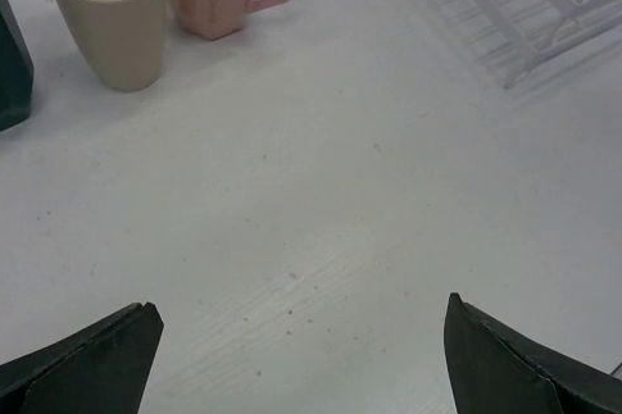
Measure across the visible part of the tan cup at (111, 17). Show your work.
Actual size ≈ 6.7 cm
Opposite edges: (64, 17), (166, 17)
Size in pixels = 166 - 64 = 102 px
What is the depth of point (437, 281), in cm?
40.8
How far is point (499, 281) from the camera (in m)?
0.419
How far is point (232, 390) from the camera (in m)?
0.347
